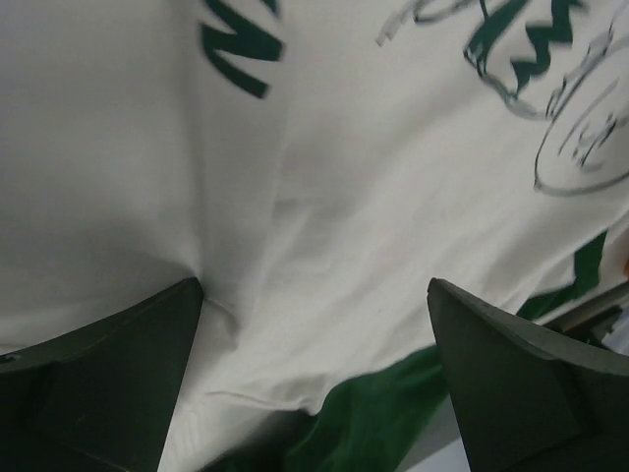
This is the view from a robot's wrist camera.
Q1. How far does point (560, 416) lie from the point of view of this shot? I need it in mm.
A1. 68 millimetres.

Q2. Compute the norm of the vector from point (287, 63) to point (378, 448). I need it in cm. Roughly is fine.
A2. 31 centimetres.

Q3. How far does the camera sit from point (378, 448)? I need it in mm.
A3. 320 millimetres.

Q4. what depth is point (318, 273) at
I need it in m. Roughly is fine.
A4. 0.18 metres.

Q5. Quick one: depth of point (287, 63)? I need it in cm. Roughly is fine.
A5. 12 centimetres.

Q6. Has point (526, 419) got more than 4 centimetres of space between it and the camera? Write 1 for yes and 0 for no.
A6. 1

